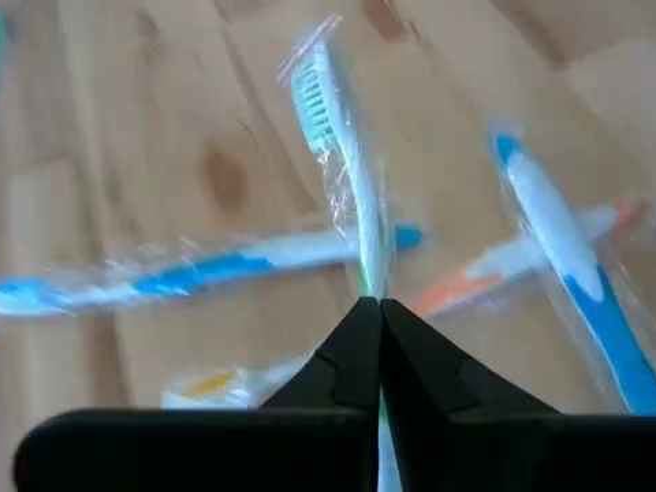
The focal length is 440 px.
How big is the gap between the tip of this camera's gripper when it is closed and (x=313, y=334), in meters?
0.066

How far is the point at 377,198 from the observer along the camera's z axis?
0.620ft

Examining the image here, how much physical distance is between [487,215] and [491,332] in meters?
0.048

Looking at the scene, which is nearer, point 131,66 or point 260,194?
point 260,194

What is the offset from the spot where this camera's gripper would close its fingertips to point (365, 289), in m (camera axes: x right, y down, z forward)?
(0.002, -0.003, 0.065)

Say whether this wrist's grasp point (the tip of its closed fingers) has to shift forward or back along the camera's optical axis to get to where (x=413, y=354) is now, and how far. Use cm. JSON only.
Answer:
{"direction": "back", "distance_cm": 3.4}

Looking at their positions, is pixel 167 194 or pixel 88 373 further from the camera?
pixel 167 194

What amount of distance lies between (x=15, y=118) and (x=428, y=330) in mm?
273

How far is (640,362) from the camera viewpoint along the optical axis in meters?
0.141

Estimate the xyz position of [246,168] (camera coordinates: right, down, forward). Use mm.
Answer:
(-38, -36, 209)

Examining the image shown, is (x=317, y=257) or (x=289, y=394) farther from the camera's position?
(x=317, y=257)

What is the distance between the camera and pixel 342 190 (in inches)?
7.59

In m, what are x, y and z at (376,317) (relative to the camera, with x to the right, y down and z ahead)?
(0.010, 0.015, 0.094)

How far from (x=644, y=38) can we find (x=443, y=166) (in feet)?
0.366

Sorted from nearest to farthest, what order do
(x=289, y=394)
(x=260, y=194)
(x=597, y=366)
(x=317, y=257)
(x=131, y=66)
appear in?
1. (x=289, y=394)
2. (x=597, y=366)
3. (x=317, y=257)
4. (x=260, y=194)
5. (x=131, y=66)

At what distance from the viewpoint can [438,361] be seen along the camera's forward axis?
0.073 metres

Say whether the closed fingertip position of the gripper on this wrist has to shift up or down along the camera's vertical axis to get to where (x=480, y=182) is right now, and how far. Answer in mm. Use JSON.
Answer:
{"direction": "up", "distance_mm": 46}

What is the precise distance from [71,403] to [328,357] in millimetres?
153

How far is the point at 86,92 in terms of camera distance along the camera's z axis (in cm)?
25.0

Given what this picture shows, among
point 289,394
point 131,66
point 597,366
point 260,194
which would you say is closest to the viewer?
point 289,394

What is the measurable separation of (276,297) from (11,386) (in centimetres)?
11.9

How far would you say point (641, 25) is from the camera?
0.654 feet

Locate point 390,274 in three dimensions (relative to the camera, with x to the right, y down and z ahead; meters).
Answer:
(0.025, 0.011, 0.174)

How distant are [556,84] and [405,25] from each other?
0.081 meters

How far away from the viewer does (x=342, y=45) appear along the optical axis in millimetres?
228

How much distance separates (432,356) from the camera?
0.244 ft

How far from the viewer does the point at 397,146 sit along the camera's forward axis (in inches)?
7.80
